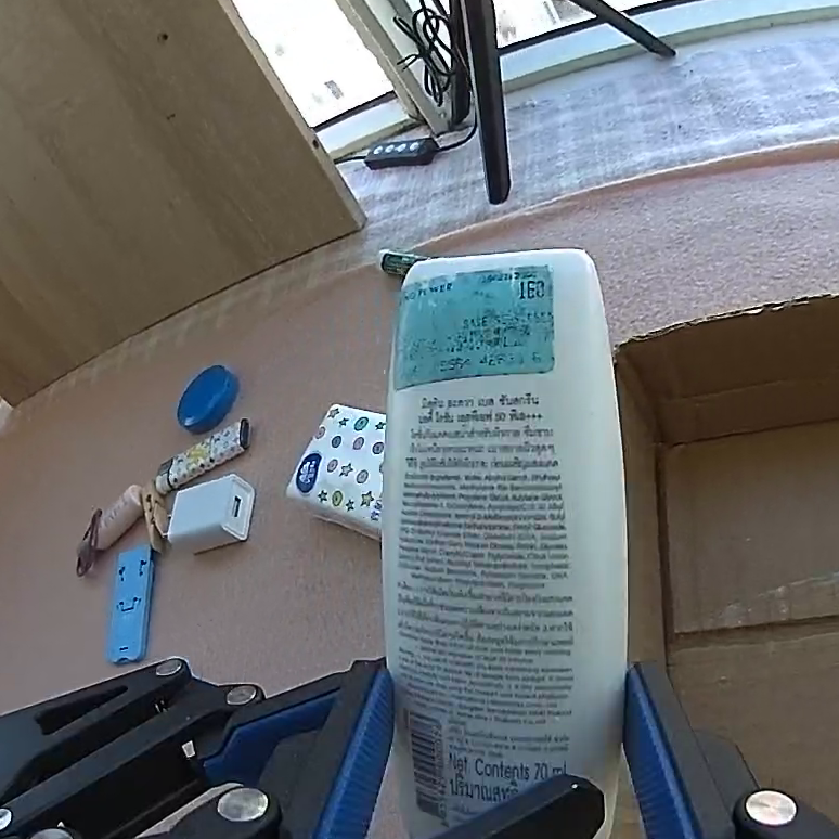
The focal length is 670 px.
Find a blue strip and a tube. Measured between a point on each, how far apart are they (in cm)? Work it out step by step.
Blue strip: pixel (131, 605), depth: about 36.9 cm
Tube: pixel (501, 513), depth: about 10.7 cm
Offset in the image plane: about 24.0 cm
Depth offset = 36.9 - 10.7 = 26.2 cm
Total distance = sqrt(offset in the image plane^2 + depth offset^2) = sqrt(24.0^2 + 26.2^2) = 35.5 cm
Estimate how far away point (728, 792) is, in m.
0.081
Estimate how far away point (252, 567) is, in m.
0.344
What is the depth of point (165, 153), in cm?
40.3
